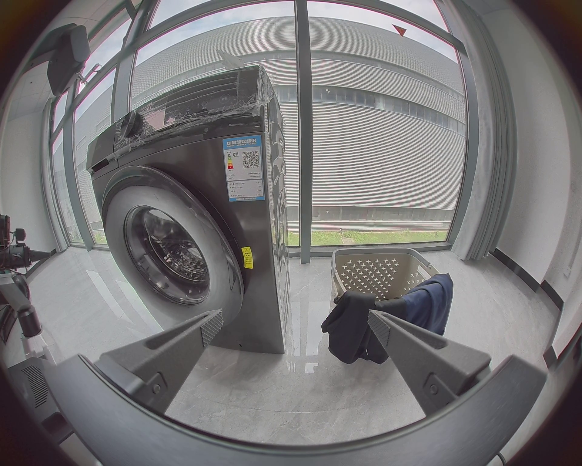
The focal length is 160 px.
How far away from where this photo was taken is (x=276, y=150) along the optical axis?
33.6 cm

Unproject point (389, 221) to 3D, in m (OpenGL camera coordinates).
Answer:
(0.789, 0.090, -1.146)

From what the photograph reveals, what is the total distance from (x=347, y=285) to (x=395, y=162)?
935mm

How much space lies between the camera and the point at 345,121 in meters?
0.855

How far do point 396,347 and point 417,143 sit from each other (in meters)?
1.393

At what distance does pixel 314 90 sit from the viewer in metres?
0.769

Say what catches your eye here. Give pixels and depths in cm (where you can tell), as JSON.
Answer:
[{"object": "black garment", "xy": [348, 328], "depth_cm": 36.6}, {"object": "blue garment", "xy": [434, 303]}, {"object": "basket", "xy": [376, 273], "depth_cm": 63.0}, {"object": "white wall", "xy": [545, 200]}]

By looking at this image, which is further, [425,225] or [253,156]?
[425,225]

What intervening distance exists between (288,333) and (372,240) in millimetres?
978

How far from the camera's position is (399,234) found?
1.195 meters

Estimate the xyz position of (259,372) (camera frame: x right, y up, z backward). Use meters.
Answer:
(-0.122, -0.523, -0.464)

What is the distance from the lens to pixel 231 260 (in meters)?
0.276

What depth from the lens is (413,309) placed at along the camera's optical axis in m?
0.358

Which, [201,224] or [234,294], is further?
[234,294]

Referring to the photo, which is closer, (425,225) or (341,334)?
(341,334)

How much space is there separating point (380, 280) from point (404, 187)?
82.3cm

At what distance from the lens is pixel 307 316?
2.325 ft

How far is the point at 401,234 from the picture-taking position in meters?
1.195
